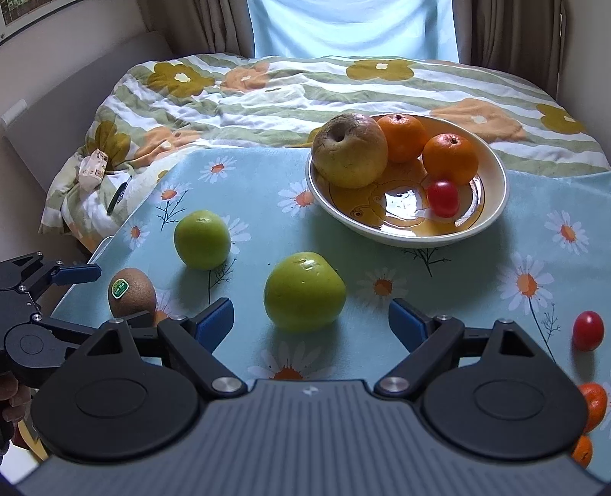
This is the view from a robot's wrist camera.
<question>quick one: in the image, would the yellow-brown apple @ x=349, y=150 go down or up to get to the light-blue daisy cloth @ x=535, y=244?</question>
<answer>down</answer>
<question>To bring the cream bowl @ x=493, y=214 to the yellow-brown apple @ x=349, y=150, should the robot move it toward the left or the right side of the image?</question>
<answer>left</answer>
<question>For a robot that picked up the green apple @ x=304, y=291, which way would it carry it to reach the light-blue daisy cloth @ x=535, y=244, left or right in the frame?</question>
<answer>right</answer>
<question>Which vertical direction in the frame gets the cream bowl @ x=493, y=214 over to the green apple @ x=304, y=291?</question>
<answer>down</answer>
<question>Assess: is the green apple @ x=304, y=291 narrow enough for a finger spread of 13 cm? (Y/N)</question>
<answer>Y</answer>
